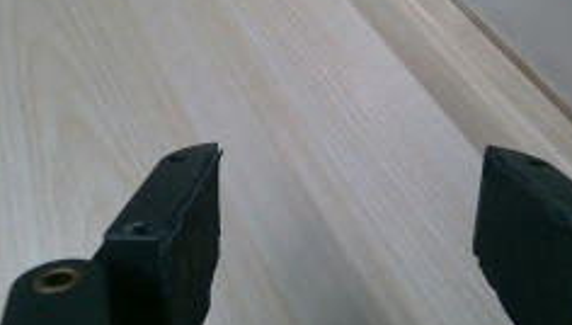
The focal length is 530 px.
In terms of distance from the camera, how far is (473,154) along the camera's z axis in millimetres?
156

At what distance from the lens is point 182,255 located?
0.249 feet

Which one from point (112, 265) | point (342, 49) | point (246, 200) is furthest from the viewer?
point (342, 49)

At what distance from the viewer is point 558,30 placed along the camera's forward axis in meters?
0.138

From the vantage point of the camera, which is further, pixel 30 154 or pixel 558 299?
pixel 30 154

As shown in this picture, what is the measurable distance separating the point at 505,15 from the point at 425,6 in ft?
0.117

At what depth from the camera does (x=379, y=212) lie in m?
0.151

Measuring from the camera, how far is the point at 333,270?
0.473 feet

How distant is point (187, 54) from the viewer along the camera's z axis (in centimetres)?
19.1

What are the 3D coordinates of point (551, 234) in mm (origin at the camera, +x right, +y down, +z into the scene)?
(38, 10, 75)

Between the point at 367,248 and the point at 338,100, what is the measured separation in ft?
0.170

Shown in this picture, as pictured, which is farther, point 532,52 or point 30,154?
point 30,154

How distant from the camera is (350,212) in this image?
152 millimetres

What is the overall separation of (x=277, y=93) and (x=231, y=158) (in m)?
0.028

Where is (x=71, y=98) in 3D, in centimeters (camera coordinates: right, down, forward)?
(-7.6, -2.3, 18.7)

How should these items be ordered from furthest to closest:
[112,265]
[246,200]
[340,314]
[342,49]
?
1. [342,49]
2. [246,200]
3. [340,314]
4. [112,265]

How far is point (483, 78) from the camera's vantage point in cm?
16.9

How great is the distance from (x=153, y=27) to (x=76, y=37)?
0.031 meters

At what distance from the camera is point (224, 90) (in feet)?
0.592

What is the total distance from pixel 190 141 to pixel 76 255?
0.158ft

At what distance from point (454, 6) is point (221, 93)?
8.9 cm

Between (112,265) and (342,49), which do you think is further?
(342,49)

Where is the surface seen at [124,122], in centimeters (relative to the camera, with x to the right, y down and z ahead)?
(-5.4, -1.4, 17.9)
